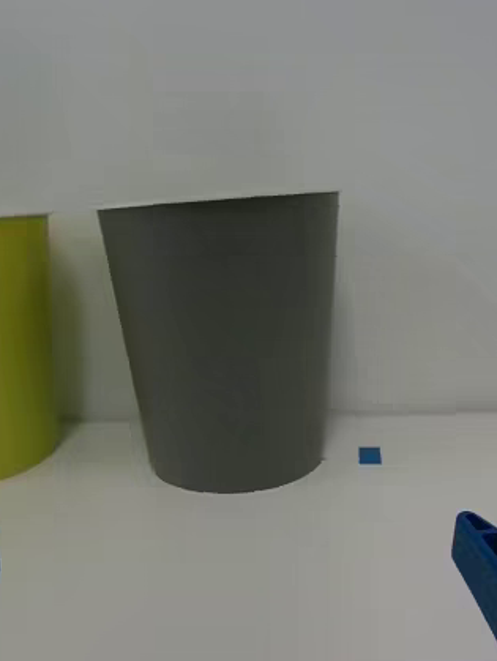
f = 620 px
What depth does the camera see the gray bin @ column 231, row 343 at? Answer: The camera is 0.454m from the gray bin @ column 231, row 343.
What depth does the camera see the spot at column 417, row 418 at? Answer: The camera is 0.636m from the spot at column 417, row 418.
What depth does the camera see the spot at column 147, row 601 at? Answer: The camera is 0.353m from the spot at column 147, row 601.
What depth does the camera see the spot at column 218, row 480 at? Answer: The camera is 0.486m from the spot at column 218, row 480.
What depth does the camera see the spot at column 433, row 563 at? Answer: The camera is 0.378m from the spot at column 433, row 563.
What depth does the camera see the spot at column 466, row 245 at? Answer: The camera is 0.610m from the spot at column 466, row 245.
